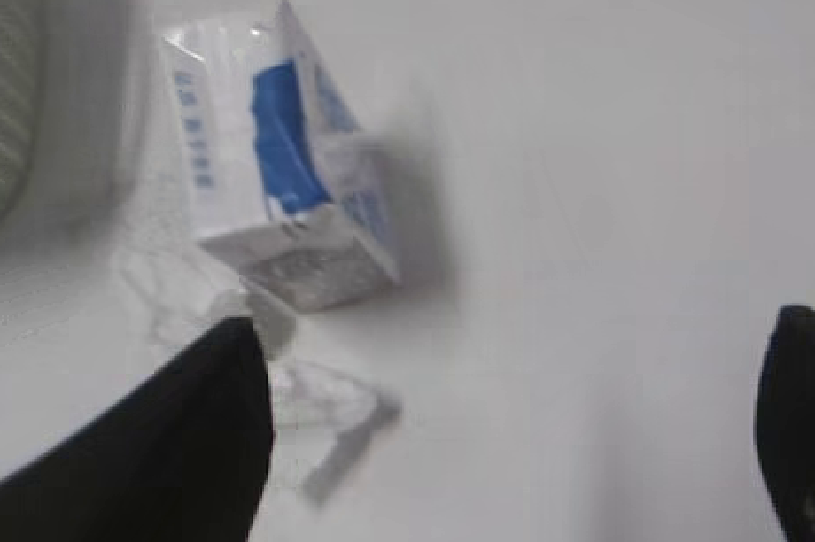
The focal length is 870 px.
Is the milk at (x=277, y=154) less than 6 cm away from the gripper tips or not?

no

